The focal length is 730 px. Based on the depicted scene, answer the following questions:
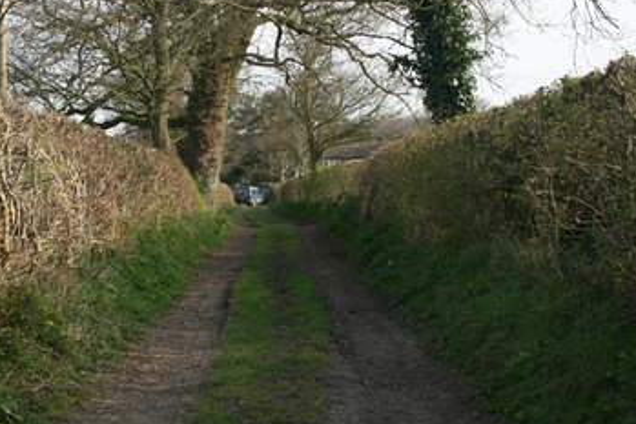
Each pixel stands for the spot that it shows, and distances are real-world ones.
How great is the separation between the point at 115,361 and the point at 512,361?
4.04m

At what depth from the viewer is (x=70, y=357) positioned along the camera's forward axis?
7.09m

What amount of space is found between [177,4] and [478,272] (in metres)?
10.2

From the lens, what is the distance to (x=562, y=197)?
816 centimetres

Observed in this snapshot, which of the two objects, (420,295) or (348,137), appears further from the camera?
(348,137)

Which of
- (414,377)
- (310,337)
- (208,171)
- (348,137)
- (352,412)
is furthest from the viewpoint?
(348,137)

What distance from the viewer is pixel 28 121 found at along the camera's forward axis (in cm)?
836

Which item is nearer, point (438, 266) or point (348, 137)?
point (438, 266)

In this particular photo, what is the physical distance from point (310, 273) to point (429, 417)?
8.09 meters

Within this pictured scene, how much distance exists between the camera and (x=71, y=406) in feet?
20.4

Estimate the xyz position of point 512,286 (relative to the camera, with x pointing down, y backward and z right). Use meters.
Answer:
(0.82, -8.28, 2.13)

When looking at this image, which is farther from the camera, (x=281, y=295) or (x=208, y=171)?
(x=208, y=171)

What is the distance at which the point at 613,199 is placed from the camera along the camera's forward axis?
610cm

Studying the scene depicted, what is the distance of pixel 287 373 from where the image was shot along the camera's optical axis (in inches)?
286

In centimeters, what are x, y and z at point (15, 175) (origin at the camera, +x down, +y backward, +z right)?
(-40, -784, -333)

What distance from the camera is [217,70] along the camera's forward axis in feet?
72.2

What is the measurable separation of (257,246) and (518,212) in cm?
1047

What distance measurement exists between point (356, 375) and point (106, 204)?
17.8ft

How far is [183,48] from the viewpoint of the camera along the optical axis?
16.5 meters

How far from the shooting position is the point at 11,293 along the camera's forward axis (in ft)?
22.3

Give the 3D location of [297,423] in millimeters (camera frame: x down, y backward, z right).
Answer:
(1692, -5865, -166)

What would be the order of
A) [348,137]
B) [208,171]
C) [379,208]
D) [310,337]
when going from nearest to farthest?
[310,337]
[379,208]
[208,171]
[348,137]

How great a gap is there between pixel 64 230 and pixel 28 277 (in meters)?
1.62
